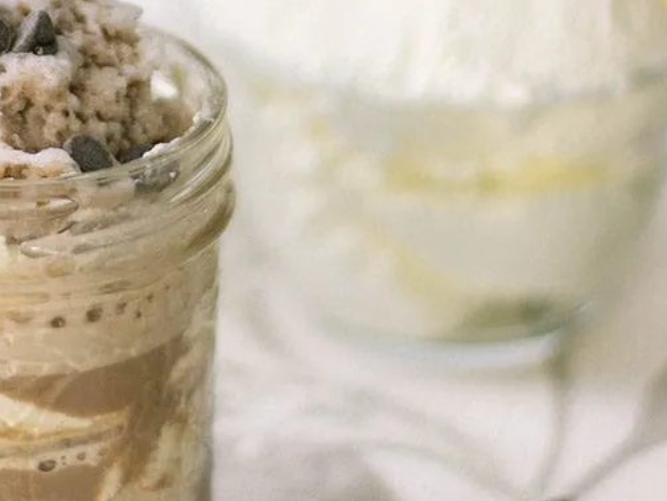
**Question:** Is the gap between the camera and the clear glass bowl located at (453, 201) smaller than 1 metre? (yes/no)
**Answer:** yes

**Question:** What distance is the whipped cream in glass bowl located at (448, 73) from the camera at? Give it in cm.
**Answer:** approximately 64.0 centimetres

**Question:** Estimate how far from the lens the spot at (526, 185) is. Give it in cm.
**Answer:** approximately 64.9 centimetres

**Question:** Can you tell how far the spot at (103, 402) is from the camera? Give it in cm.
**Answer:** approximately 54.7 centimetres

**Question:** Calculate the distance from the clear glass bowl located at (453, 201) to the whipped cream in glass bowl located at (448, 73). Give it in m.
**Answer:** approximately 0.027 metres

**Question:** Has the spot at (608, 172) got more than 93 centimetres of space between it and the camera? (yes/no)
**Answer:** no

